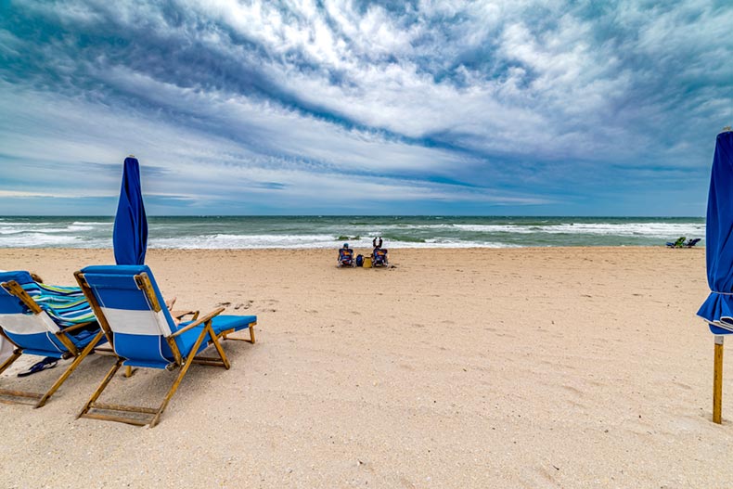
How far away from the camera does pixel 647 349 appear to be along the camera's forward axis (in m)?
3.76

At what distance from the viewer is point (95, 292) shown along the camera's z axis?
8.58ft

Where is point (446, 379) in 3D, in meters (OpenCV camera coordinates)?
(0.74, 1.26, 3.06)

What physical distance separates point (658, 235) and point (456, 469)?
34.7 metres

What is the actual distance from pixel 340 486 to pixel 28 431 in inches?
91.1

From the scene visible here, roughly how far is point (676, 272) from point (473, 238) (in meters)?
14.1

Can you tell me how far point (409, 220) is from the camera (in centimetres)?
6072

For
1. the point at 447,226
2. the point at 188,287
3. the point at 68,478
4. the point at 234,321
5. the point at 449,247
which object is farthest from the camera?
the point at 447,226

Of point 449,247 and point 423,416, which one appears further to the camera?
point 449,247

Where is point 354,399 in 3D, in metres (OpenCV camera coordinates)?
(-0.10, 1.29, 2.74)

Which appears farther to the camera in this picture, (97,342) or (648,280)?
(648,280)

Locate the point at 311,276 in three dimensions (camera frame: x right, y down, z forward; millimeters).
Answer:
(-1399, 800, 8359)

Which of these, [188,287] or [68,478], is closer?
[68,478]

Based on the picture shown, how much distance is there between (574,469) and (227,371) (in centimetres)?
290

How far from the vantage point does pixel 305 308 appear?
215 inches

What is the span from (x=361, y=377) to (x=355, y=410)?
53 cm

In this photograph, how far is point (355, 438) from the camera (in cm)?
228

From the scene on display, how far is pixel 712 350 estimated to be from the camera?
12.1 ft

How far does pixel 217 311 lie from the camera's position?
3156 millimetres

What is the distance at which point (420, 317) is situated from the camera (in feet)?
16.3

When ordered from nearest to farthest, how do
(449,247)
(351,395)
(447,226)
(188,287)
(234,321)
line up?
(351,395) < (234,321) < (188,287) < (449,247) < (447,226)

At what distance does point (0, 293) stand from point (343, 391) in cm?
287

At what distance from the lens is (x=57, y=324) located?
282cm
